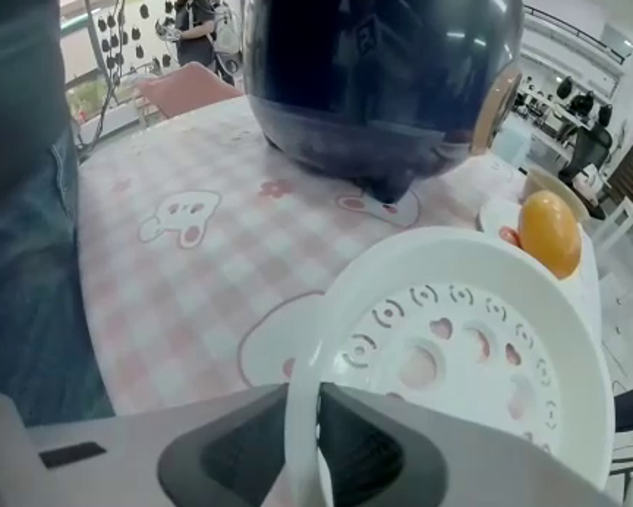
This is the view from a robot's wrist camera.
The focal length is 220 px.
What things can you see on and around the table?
There is a dark blue appliance, a white tray with holes, a yellow-orange egg-shaped object, a patterned tablecloth and some chairs.
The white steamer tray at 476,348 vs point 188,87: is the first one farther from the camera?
No.
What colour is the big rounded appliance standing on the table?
Dark navy blue
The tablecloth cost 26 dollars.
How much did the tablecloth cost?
26 dollars
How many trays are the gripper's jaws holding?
One
